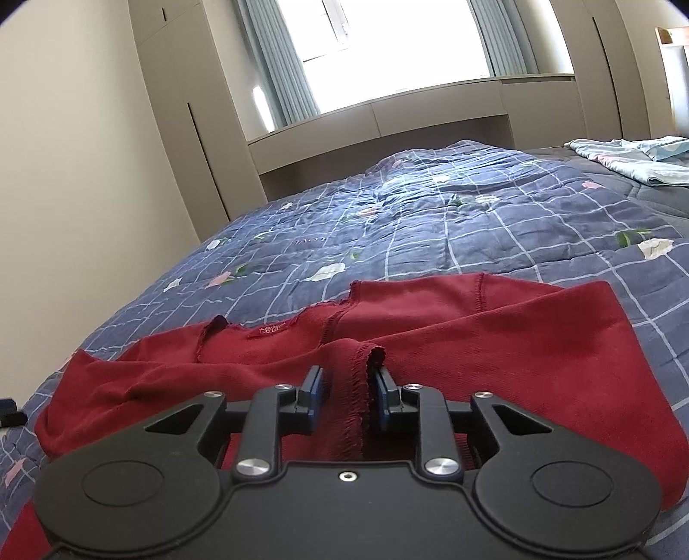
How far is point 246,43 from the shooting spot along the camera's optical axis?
5.244 ft

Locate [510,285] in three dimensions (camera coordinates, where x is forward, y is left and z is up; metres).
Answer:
(0.207, -0.113, 0.008)

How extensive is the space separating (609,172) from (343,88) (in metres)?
1.768

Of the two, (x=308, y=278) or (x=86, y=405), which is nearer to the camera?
(x=86, y=405)

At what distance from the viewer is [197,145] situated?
5.192ft

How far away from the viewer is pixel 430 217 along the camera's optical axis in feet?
1.395

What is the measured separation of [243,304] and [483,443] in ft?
1.161

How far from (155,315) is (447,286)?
0.438 metres

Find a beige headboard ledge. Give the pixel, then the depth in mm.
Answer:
(388, 125), 1434 mm

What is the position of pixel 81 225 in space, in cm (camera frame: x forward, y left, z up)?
(104.8, 120.2, 32.0)

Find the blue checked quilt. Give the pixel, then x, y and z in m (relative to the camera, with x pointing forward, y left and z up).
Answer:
(431, 224), at (0.397, -0.105, 0.092)

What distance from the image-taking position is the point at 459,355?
0.531ft

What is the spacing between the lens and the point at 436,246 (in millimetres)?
332

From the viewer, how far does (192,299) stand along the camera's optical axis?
0.455 metres

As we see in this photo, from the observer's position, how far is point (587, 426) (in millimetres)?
95

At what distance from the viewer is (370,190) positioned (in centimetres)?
80.4

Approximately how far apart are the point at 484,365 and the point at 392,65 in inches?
84.65

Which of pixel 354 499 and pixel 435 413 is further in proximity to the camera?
pixel 435 413

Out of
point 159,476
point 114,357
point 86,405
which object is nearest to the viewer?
point 159,476
